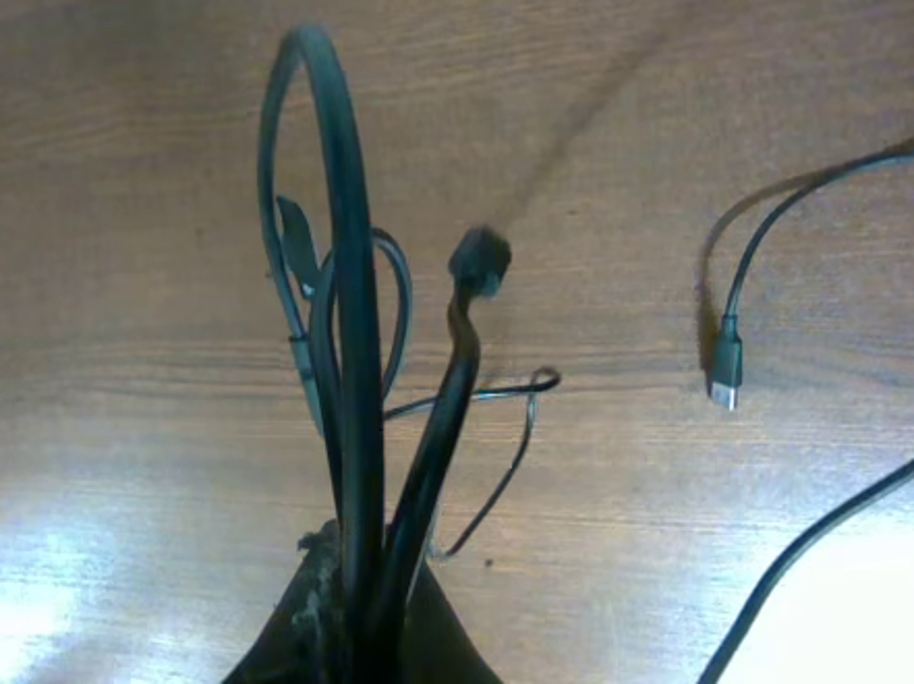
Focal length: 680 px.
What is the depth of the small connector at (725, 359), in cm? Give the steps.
Real size ~ 4.5 cm
Opposite edges: (725, 318), (725, 405)
Size in pixels = 405 - 318 = 87 px
Depth = focal length * real size / size in pixels = 680 * 4.5 / 87 = 35.2 cm
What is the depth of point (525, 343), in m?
0.38
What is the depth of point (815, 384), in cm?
33.5
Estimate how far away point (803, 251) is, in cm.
33.3
